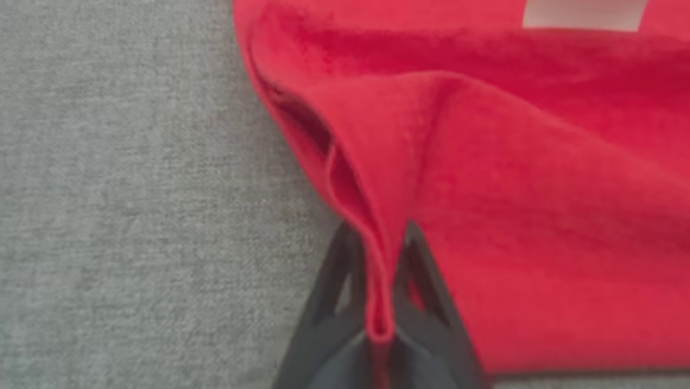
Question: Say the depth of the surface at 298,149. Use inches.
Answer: Roughly 4.4 inches.

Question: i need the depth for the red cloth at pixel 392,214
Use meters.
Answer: Roughly 0.098 meters.

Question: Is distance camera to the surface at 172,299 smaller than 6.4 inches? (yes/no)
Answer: Yes.

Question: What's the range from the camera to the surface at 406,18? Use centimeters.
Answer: Roughly 14.8 centimeters.

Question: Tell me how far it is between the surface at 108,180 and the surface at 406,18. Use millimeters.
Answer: Roughly 80 millimeters.

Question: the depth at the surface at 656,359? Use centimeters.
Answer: Roughly 10.6 centimeters.

